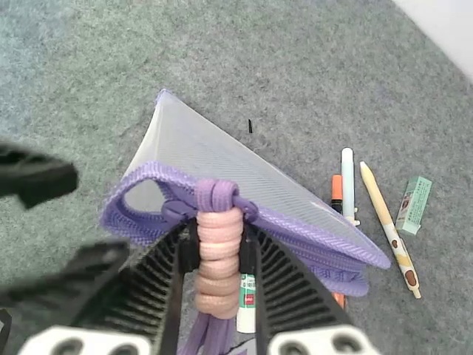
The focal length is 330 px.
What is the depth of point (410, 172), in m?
0.354
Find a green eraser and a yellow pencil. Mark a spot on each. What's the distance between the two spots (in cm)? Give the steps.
Green eraser: at (414, 205), depth ≈ 33.4 cm
Yellow pencil: at (388, 222), depth ≈ 33.3 cm
Offset in the image plane ≈ 3.1 cm
Depth offset = 33.4 - 33.3 = 0.1 cm
Distance = √(offset in the image plane² + depth offset²) = √(3.1² + 0.1²) = 3.1 cm
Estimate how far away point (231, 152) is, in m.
0.319
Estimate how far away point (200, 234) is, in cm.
13.3
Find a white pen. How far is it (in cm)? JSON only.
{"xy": [347, 181], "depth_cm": 33.6}
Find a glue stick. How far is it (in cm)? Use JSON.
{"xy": [247, 296], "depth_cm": 30.5}
